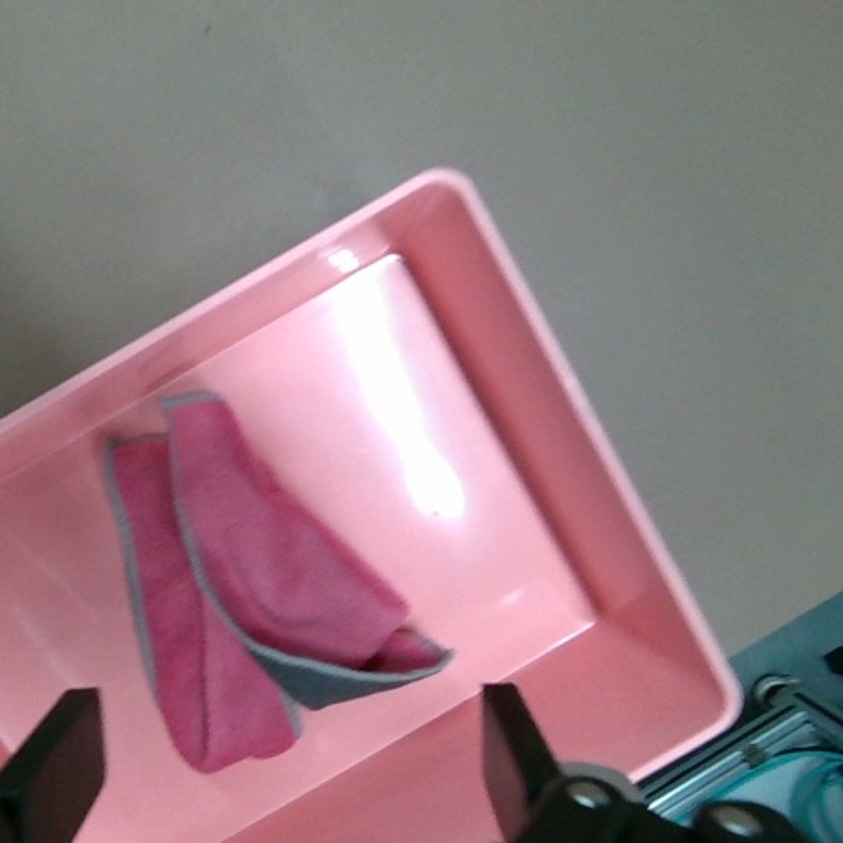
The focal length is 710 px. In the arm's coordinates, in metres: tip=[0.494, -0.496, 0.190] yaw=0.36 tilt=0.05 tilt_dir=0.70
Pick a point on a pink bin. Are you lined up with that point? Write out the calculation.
Pink bin: at (387, 365)
Going straight down, the gripper lands at: (297, 526)
Error right in the picture ≈ 0.046 m
Error up in the picture ≈ 0.079 m
Picture right, in the arm's axes = (cos(yaw), sin(yaw)) = (cos(0.36), sin(0.36)) = (0.936, 0.352)
Picture up, in the arm's axes = (-sin(yaw), cos(yaw)) = (-0.352, 0.936)
Move = error right * picture right + error up * picture up = 0.046 * (0.936, 0.352) + 0.079 * (-0.352, 0.936) = (0.015, 0.090) m
Target = tip + move = (0.494, -0.496) + (0.015, 0.090) = (0.509, -0.406) m
Length of the move = sqrt(0.015^2 + 0.090^2) = 0.091 m
Lined up (within 0.02 m)? 0.091 >= 0.02, so no
